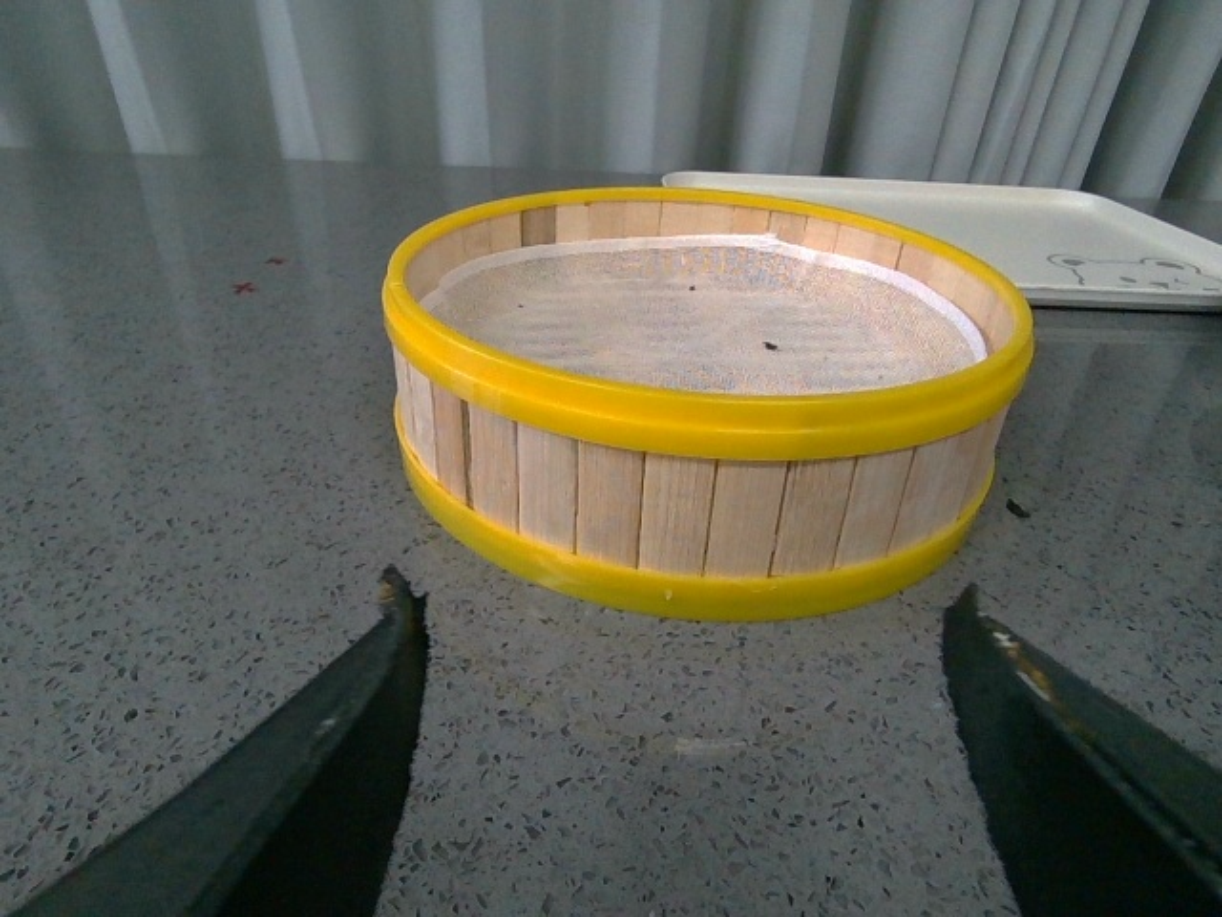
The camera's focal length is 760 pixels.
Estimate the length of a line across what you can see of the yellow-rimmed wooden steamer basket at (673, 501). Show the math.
Actual span ≈ 17.8 cm
Edges: (397, 377), (1000, 432)
Span in pixels = √((1000 − 397)² + (432 − 377)²) = 606 px
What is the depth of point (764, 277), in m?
0.360
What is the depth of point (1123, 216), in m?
0.622
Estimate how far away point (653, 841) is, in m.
0.154
